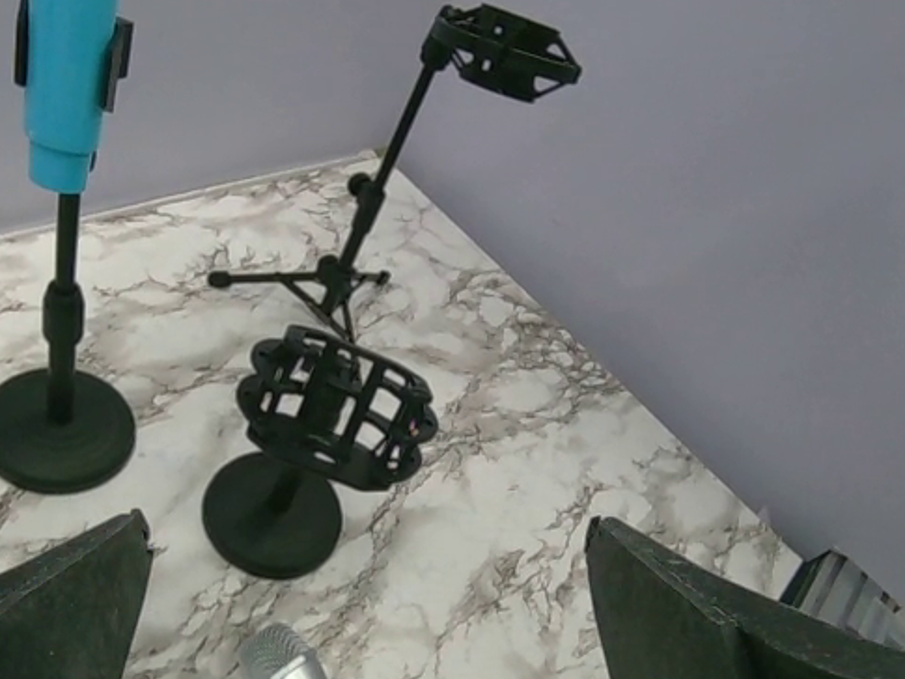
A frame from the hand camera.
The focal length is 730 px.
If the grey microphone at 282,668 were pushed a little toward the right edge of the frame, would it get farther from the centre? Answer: no
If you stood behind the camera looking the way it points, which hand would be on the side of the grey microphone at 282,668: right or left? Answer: left
